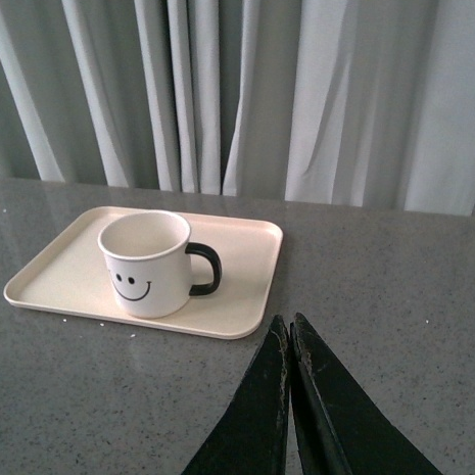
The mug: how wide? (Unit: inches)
approximately 4.0 inches
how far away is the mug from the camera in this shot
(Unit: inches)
approximately 16.1 inches
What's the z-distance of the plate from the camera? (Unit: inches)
approximately 19.6 inches
